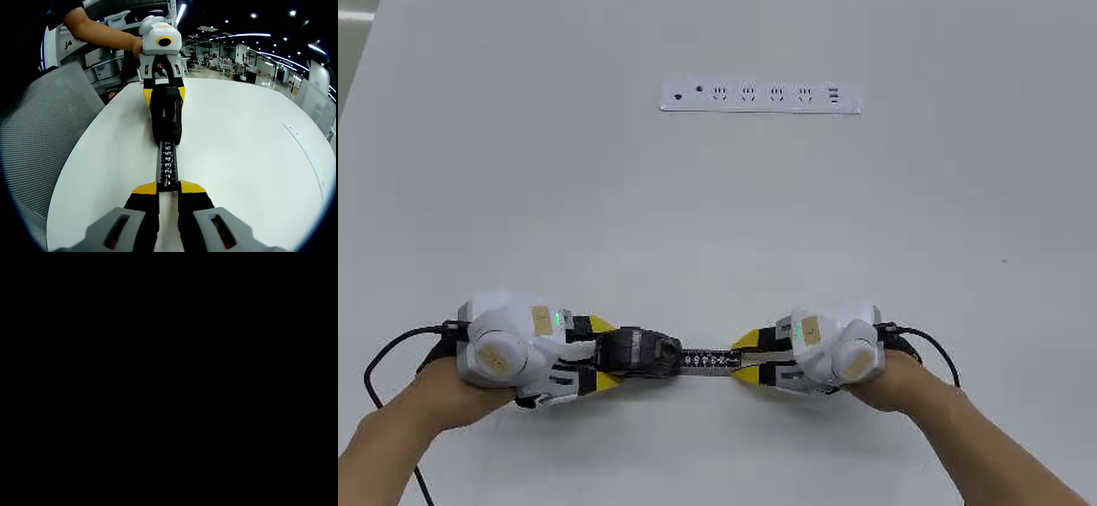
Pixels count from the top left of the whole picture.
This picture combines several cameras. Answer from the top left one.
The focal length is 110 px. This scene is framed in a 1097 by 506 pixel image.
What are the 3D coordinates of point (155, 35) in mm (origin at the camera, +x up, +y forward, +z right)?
(172, 146, -27)

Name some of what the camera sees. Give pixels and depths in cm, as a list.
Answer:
- case (167, 120): 15.7 cm
- blade (168, 162): 14.3 cm

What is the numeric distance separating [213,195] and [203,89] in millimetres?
380

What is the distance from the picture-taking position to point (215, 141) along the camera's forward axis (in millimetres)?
187

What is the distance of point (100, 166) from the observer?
0.15m

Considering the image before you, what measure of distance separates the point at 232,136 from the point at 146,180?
0.17 meters

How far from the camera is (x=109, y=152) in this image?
17.3 centimetres

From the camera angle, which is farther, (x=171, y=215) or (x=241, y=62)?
(x=241, y=62)

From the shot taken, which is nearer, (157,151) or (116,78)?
(157,151)

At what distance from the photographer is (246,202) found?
0.10 metres

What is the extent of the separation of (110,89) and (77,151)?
1.16 m

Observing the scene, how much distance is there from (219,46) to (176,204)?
6.64 m

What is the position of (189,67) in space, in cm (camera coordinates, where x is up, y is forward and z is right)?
(269.1, 418.1, 83.1)

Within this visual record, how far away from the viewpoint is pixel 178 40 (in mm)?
160

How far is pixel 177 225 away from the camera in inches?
3.50

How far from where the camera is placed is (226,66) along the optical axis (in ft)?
12.77

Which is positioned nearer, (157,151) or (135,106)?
(157,151)

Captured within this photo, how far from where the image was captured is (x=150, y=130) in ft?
0.72
